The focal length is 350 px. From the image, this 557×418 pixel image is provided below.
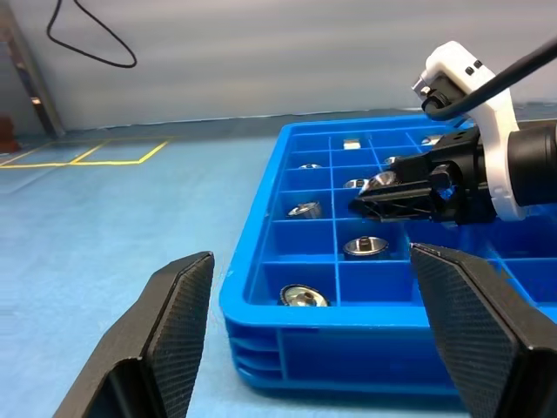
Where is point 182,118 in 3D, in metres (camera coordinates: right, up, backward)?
(-0.220, 0.210, -0.772)

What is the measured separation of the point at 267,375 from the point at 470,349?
13.8 cm

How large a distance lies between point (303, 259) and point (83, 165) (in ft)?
1.566

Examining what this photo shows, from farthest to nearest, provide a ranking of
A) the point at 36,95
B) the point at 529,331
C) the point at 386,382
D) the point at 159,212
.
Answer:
1. the point at 36,95
2. the point at 159,212
3. the point at 386,382
4. the point at 529,331

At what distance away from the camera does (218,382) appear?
20.4 cm

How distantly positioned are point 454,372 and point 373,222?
19.3cm

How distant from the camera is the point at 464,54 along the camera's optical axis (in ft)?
0.676

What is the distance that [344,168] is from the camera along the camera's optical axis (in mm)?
368

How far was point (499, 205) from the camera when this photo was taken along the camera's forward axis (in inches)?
8.28

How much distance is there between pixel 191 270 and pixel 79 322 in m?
0.228

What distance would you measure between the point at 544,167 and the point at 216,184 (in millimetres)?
359

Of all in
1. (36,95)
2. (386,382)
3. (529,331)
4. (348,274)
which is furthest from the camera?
(36,95)

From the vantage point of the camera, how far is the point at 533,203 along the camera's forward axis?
20.5cm

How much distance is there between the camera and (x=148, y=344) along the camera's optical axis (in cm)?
6.4

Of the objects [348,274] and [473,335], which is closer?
[473,335]

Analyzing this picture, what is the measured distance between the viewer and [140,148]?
635mm

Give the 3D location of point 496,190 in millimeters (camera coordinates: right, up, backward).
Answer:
(132, 13, -207)

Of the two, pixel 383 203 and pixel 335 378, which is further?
pixel 383 203

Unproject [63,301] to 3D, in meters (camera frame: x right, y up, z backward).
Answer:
(-0.181, -0.076, -0.283)

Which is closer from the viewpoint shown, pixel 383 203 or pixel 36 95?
pixel 383 203

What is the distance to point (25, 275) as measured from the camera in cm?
32.1

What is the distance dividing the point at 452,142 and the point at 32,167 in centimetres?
67.0

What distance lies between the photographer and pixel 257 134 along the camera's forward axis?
2.093 ft
